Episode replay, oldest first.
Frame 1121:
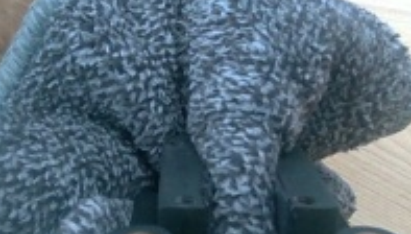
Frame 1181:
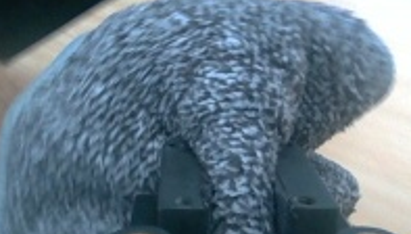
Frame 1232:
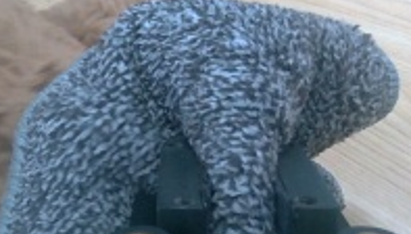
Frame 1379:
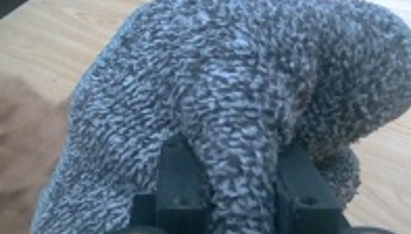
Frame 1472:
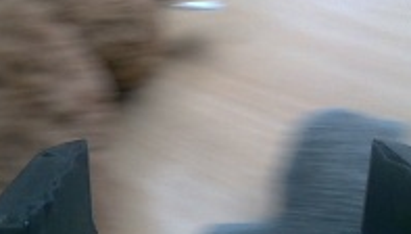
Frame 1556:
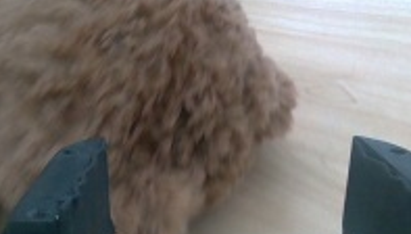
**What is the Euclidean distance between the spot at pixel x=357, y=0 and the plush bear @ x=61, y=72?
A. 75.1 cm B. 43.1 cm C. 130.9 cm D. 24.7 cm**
D

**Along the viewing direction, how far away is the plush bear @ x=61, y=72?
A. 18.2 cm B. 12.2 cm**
A

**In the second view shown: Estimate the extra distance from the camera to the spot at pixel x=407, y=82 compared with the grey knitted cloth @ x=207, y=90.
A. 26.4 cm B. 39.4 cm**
A

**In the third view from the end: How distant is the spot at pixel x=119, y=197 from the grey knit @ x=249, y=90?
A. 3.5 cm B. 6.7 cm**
A

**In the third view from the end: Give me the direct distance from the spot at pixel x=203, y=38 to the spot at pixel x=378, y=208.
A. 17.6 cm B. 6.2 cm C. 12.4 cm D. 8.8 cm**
A

